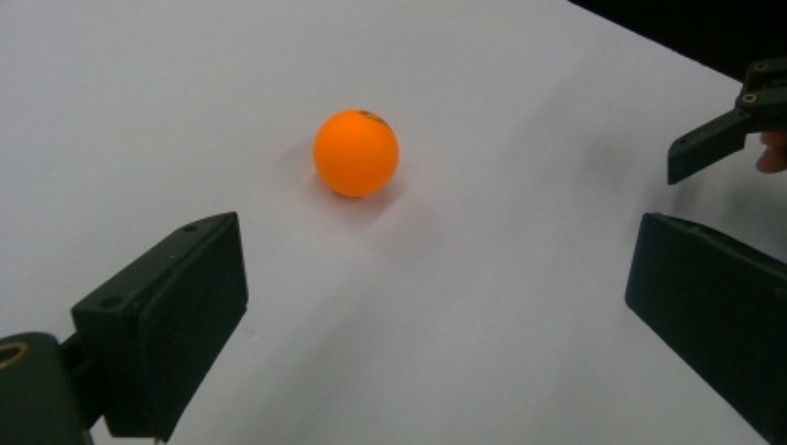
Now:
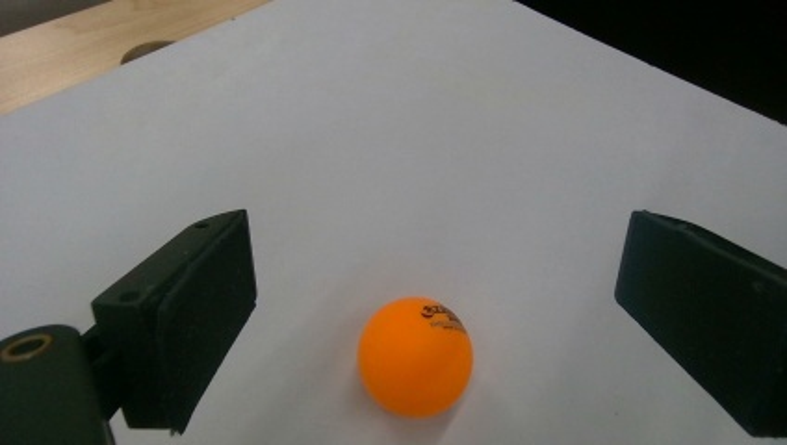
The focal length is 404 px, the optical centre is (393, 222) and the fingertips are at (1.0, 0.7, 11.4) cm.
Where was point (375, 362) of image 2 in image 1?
[327, 152]
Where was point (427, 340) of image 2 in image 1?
[362, 126]
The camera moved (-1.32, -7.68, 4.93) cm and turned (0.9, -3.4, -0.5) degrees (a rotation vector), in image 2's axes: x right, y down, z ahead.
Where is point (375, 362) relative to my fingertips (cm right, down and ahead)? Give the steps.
Same point in image 1: (327, 152)
Lens distortion: small
Corrected for the turn = (327, 152) rotated by (-0.9, 3.4, 0.5) degrees = (352, 159)
Parallax in y = 159 − 362 = -203 px
Pixels from centre = 159 − 222 = -63 px
Depth = (focal length × move down − pixels from centre × move ahead) / parallax = (404 × (-7.68) − (-63) × 4.93) / (-203) = (-3102.72 − (-310.59)) / (-203) = -2792.13 / (-203) = 13.8 cm
Right of the camera = (x − centre x) × depth / focal length = (375 − 393) × 13.8 / 404 = -0.6 cm
Down from the camera = (y − centre y) × depth / focal length = (362 − 222) × 13.8 / 404 = 4.8 cm
From the fingertips = (right, down, depth) − fingertips = (-0.6, 4.8, 13.8) − (1.0, 0.7, 11.4) = (-1.6, 4.1, 2.4) cm
Between the fingers? no
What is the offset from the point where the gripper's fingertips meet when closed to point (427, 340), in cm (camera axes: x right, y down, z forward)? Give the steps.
Same point in image 1: (362, 126)
Lens distortion: small
Corrected for the turn = (362, 126) rotated by (-0.9, 3.4, 0.5) degrees = (387, 133)
Parallax in y = 133 − 340 = -207 px
Pixels from centre = 133 − 222 = -89 px
Depth = (focal length × move down − pixels from centre × move ahead) / parallax = (404 × (-7.68) − (-89) × 4.93) / (-207) = (-3102.72 − (-438.77)) / (-207) = -2663.95 / (-207) = 12.9 cm
Right of the camera = (x − centre x) × depth / focal length = (427 − 393) × 12.9 / 404 = 1.1 cm
Down from the camera = (y − centre y) × depth / focal length = (340 − 222) × 12.9 / 404 = 3.8 cm
From the fingertips = (right, down, depth) − fingertips = (1.1, 3.8, 12.9) − (1.0, 0.7, 11.4) = (0.1, 3.1, 1.5) cm
Between the fingers? no
